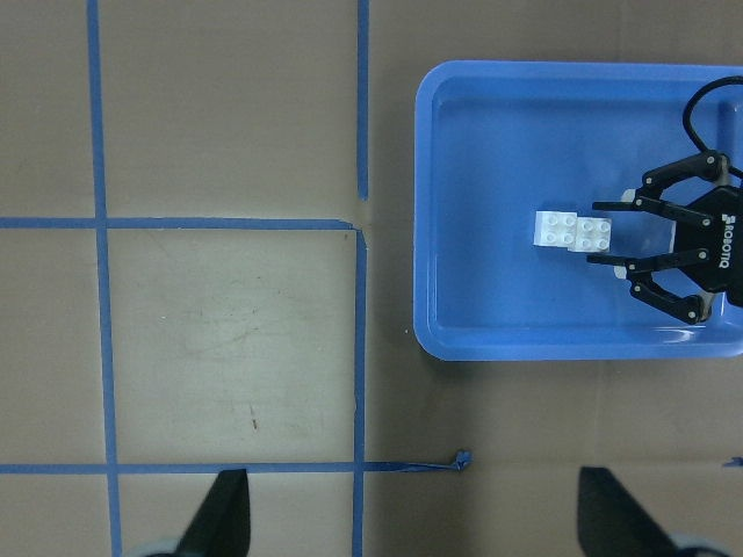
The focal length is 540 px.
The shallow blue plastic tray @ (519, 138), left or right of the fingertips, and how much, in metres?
Looks like 0.120 metres right.
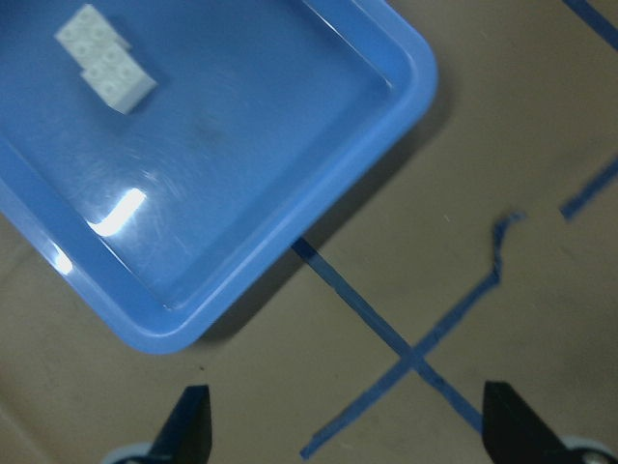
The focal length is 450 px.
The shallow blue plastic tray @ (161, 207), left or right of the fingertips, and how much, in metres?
Looks like 0.117 metres left.
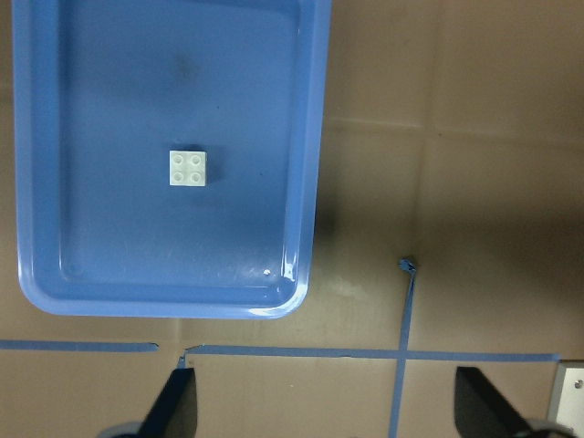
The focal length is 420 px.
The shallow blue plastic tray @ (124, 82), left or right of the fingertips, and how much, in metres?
Looks like 0.172 metres left.
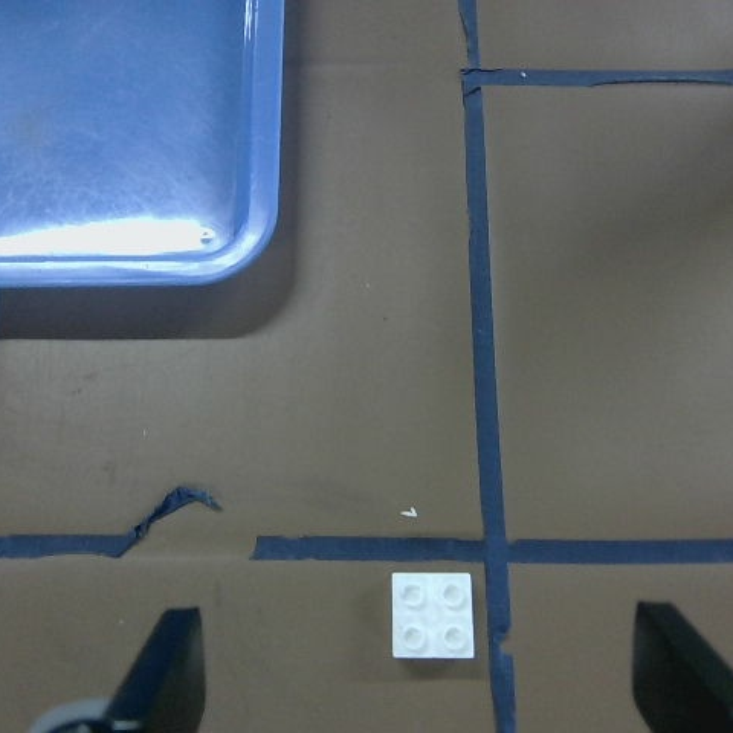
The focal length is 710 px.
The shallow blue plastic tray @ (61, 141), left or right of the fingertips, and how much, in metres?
Looks like 0.169 metres left.
